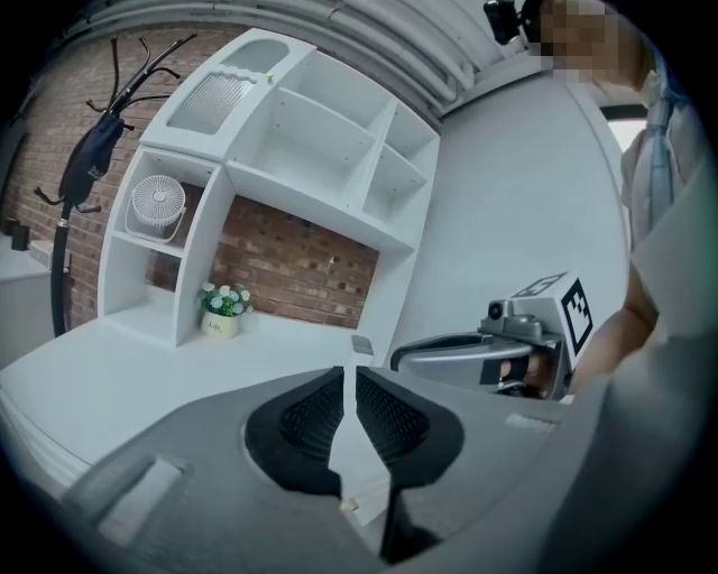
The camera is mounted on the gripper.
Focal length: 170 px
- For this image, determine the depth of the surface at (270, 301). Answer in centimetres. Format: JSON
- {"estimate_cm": 70.4}
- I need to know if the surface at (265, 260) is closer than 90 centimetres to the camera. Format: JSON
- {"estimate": true}
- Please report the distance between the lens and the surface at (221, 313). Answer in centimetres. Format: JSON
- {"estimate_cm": 46.8}
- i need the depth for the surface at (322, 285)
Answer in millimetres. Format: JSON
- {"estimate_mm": 808}
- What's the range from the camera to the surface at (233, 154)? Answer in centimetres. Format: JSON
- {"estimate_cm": 33.8}
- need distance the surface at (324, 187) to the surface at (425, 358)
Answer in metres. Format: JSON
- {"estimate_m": 0.774}
